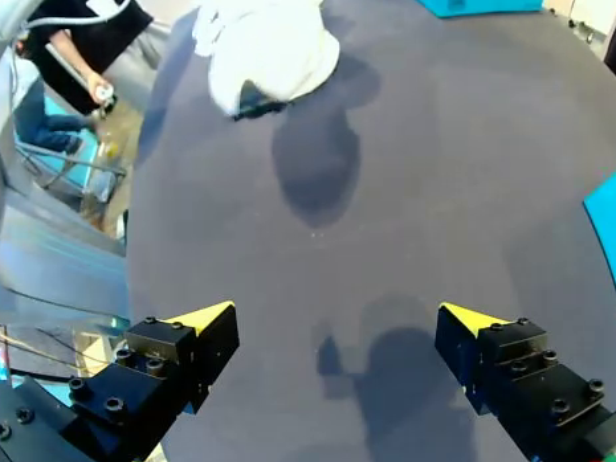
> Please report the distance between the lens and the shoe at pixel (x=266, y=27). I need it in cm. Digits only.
16.4
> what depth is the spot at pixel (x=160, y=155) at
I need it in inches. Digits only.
17.3
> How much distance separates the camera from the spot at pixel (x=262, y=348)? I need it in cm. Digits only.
28.8
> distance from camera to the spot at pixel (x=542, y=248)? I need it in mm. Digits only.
225
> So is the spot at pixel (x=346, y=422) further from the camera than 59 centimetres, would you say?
No
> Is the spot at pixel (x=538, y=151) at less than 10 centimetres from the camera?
No
